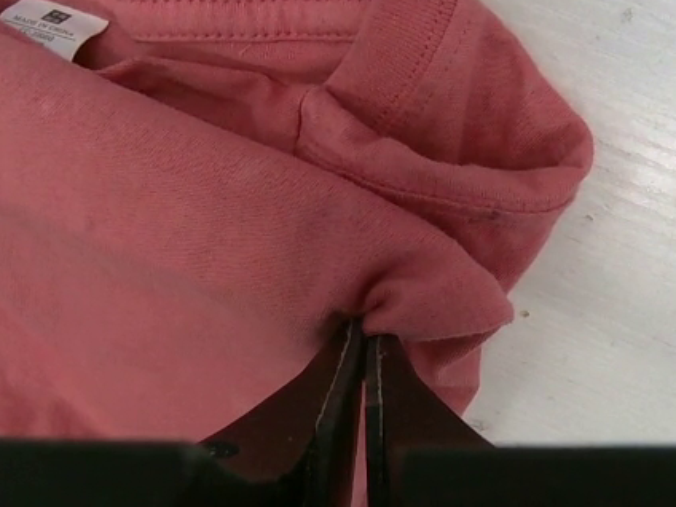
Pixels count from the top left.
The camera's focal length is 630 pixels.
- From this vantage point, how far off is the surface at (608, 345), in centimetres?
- Approximately 17.3 centimetres.
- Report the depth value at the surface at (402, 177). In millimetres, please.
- Approximately 138 millimetres.
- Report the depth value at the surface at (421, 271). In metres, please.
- Approximately 0.139 metres.
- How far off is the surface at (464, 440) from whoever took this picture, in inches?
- Approximately 3.2 inches.
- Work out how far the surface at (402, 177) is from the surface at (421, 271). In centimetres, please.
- Approximately 2.1 centimetres.
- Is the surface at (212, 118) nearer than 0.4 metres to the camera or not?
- Yep.
